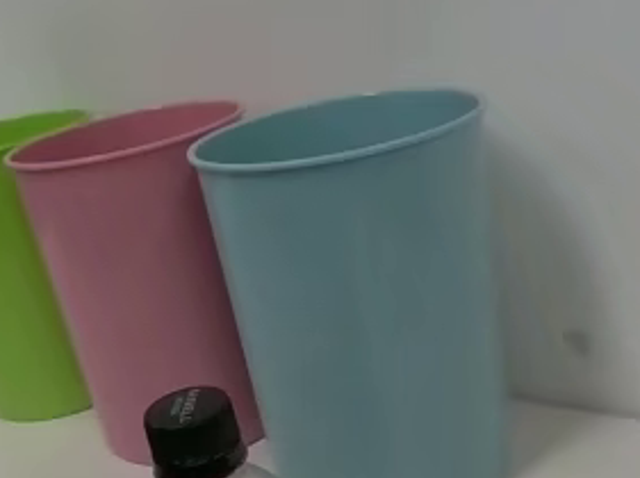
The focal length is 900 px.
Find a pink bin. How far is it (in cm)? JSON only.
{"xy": [124, 233], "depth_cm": 56.7}
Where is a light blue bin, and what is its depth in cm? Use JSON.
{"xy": [363, 283], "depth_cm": 45.5}
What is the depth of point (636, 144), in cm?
50.9
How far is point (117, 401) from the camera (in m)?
0.634
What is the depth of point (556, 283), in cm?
57.5
